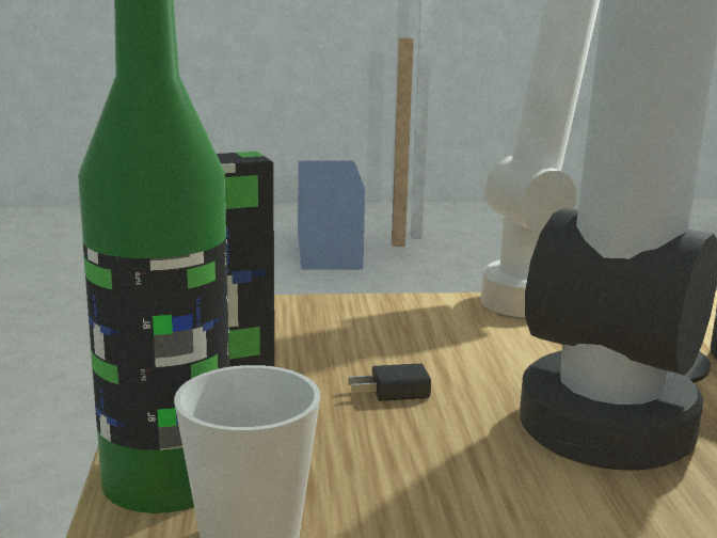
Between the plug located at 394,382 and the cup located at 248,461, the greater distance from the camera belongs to the plug.
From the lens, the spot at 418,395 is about 662mm away.
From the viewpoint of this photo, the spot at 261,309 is 659mm away.
